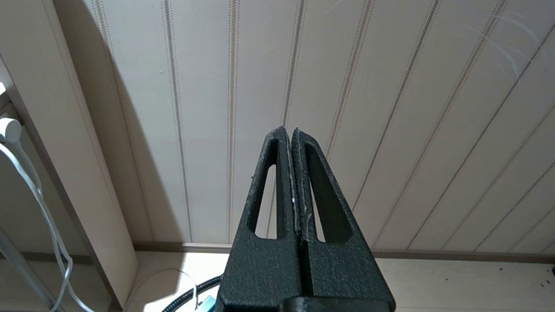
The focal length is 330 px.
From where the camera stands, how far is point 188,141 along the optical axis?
78.4cm

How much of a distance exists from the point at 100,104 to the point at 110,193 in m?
0.24

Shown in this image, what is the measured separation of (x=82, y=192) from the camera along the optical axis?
0.66 m

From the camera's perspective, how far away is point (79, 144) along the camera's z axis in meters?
0.65

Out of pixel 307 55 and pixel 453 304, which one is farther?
pixel 453 304

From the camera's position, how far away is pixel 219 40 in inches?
23.88

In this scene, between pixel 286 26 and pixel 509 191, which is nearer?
pixel 286 26

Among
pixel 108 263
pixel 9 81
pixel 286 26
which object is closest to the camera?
pixel 9 81

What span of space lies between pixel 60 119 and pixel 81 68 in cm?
15.2

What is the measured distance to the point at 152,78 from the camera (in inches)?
26.40

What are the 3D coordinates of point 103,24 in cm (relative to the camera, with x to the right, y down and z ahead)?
(-32.7, -24.7, 59.4)

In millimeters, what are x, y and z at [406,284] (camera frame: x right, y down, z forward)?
(371, 372, 971)

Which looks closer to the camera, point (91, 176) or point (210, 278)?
point (91, 176)

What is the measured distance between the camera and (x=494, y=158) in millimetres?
756

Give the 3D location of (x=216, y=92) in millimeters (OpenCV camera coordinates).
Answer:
(-131, -135, 687)

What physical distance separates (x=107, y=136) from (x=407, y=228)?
844 millimetres

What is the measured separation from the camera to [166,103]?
2.344 ft

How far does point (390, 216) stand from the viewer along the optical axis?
922 millimetres

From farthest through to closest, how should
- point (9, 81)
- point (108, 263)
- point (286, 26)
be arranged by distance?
1. point (108, 263)
2. point (286, 26)
3. point (9, 81)

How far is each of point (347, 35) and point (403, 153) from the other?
316mm

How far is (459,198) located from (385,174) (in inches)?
8.15

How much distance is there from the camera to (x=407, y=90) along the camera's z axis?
0.66 m

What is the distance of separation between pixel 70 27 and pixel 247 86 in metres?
0.36
